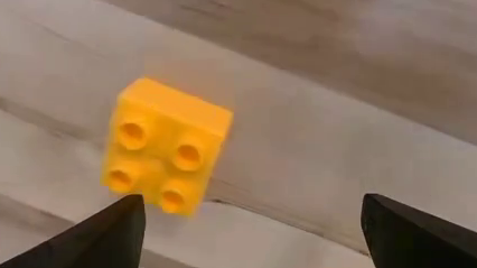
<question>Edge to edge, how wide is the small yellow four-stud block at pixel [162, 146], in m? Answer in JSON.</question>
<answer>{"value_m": 0.030}</answer>
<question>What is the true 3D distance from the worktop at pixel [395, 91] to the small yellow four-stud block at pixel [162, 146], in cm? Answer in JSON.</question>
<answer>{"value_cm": 6.9}</answer>
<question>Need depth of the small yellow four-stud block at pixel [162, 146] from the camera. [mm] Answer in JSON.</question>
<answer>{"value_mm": 99}</answer>
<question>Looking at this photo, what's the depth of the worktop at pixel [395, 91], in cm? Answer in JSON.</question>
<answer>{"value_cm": 10.6}</answer>
